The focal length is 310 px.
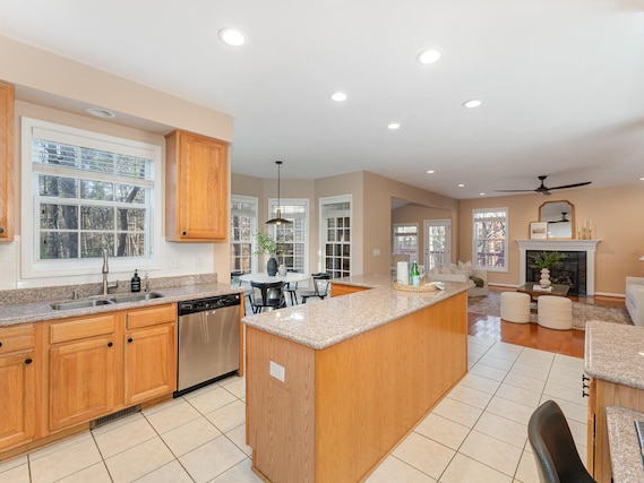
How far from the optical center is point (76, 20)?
1944mm

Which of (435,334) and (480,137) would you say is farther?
(480,137)

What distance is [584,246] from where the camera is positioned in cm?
777

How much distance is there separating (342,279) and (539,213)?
7724 mm

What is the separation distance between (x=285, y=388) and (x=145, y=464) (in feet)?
3.80

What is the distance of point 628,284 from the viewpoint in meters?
6.35

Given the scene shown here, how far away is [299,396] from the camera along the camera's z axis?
5.16 feet

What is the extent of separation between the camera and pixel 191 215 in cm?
306

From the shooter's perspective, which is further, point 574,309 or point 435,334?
point 574,309

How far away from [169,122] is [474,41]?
8.56 ft

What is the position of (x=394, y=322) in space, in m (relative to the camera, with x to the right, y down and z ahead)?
(0.49, 0.55, 2.06)

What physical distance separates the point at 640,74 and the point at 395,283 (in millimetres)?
2613

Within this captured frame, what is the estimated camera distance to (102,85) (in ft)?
8.14

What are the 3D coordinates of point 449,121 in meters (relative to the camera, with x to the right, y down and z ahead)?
(1.46, -1.37, 3.46)

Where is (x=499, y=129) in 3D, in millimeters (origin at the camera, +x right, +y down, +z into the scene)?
(2152, -1356, 3668)

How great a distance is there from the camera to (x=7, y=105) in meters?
2.15

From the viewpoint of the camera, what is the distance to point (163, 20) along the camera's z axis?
192 cm

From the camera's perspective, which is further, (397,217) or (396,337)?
(397,217)

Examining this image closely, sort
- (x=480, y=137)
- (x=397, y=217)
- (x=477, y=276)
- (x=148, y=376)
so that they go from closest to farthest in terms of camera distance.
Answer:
1. (x=148, y=376)
2. (x=480, y=137)
3. (x=477, y=276)
4. (x=397, y=217)

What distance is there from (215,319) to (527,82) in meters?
3.48

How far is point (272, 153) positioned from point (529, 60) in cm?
342

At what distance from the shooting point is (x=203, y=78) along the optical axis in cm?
260

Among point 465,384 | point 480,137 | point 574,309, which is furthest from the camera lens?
point 574,309
